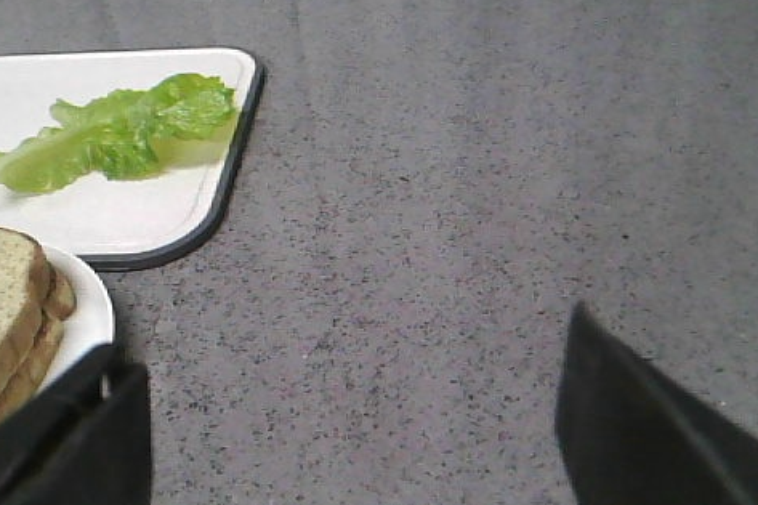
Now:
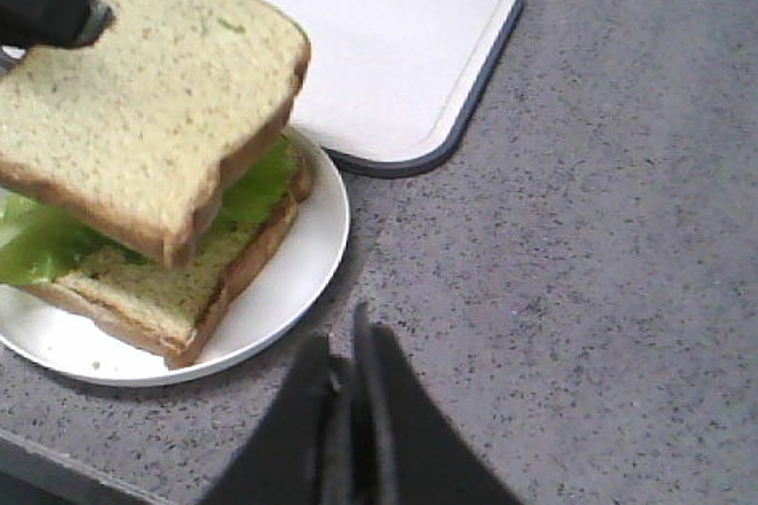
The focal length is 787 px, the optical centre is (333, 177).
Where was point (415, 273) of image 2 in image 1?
[200, 350]
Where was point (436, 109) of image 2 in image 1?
[195, 186]
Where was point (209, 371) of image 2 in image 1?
out of view
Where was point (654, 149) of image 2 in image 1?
[406, 167]
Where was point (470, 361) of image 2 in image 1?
[268, 419]
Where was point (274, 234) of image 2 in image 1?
[38, 358]
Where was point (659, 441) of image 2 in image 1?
[462, 433]
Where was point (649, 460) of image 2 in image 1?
[456, 455]
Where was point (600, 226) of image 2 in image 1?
[371, 250]
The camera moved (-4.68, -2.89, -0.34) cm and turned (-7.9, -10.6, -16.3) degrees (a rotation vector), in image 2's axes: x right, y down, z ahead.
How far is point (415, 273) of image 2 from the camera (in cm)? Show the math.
In image 1: (200, 350)
Lens distortion: small
With the camera's turn undone = (200, 350) rotated by (7.9, 10.6, 16.3) degrees = (320, 216)
Shift in x = 320 - 415 = -95 px
Pixels from centre = 320 - 333 = -13 px
Depth = (focal length * move right - pixels from centre * move ahead) / shift = (787 * (-4.68) - (-13) * (-0.34)) / (-95) = (-3683.16 - 4.42) / (-95) = -3687.58 / (-95) = 38.8 cm
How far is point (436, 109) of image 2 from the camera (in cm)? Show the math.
In image 1: (195, 186)
Lens distortion: small
With the camera's turn undone = (195, 186) rotated by (7.9, 10.6, 16.3) degrees = (358, 60)
Shift in x = 358 - 436 = -78 px
Pixels from centre = 358 - 333 = 25 px
Depth = (focal length * move right - pixels from centre * move ahead) / shift = (787 * (-4.68) - 25 * (-0.34)) / (-78) = (-3683.16 - (-8.5)) / (-78) = -3674.66 / (-78) = 47.1 cm
